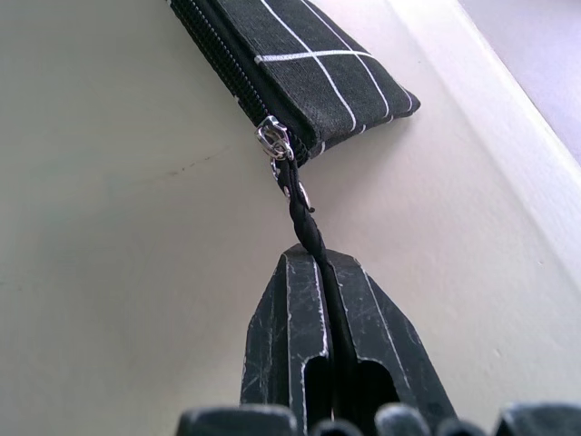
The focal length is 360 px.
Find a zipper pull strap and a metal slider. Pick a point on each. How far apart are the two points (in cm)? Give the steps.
Zipper pull strap: at (303, 222), depth: about 8.9 cm
Metal slider: at (273, 140), depth: about 10.0 cm
Difference across the image: about 2.4 cm
Depth difference = 10.0 - 8.9 = 1.1 cm
Distance = sqrt(difference across the image^2 + depth difference^2) = sqrt(2.4^2 + 1.1^2) = 2.6 cm
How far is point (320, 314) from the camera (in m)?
0.06
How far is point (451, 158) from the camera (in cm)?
16.6
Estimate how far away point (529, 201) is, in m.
0.17
